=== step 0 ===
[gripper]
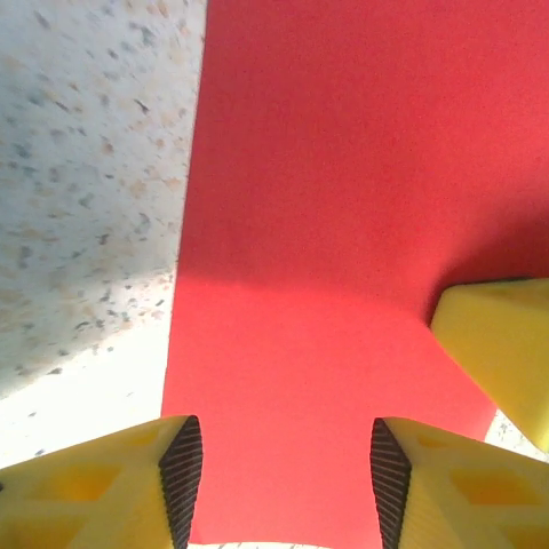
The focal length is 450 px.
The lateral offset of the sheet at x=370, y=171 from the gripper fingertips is 2.1 centimeters right.
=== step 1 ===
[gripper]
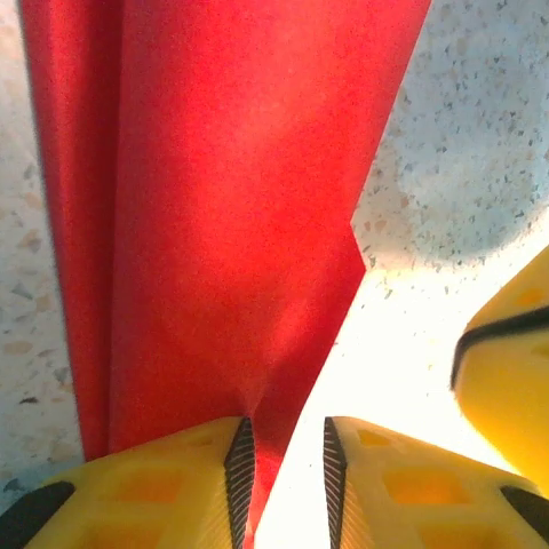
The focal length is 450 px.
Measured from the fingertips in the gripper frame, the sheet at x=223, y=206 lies 1.1 centimeters left, 4.8 centimeters up and 0.6 centimeters forward.
